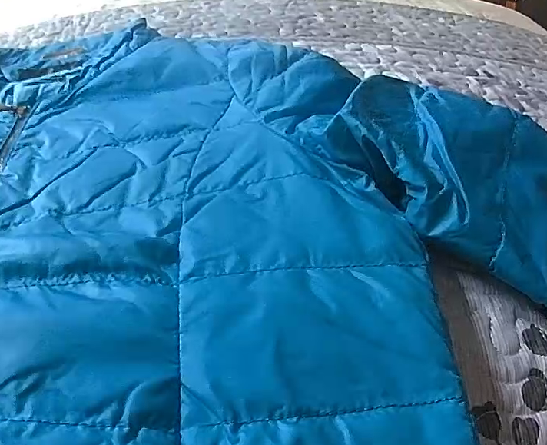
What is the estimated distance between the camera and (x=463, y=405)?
15.8cm

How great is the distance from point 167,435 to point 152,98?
250 millimetres

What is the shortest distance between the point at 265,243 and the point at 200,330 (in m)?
0.054

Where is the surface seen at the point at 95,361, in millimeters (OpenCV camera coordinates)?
(-65, 50, 160)

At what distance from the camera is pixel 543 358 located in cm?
19.9

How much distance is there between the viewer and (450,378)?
0.165 metres

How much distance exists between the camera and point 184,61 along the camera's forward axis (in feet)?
1.166

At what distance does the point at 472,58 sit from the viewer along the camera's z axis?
455 mm

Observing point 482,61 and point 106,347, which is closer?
point 106,347

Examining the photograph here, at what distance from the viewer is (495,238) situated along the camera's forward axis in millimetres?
218

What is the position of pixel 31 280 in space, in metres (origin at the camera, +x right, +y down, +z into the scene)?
(-0.108, 0.023, 0.190)

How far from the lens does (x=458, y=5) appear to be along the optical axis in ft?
2.096

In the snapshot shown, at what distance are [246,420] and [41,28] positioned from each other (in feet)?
1.792

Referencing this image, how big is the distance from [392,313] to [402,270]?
2.4 centimetres

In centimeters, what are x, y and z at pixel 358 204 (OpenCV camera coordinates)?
(4.2, -1.0, 23.1)

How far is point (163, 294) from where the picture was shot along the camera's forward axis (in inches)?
7.40

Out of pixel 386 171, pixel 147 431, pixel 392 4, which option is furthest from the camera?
pixel 392 4

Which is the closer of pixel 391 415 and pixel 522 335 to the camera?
pixel 391 415

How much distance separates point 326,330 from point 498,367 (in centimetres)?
9.0

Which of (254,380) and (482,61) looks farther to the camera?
(482,61)

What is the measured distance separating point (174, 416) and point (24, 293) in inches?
3.54

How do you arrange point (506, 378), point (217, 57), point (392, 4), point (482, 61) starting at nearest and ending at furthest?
point (506, 378)
point (217, 57)
point (482, 61)
point (392, 4)

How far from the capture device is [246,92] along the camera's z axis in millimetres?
324
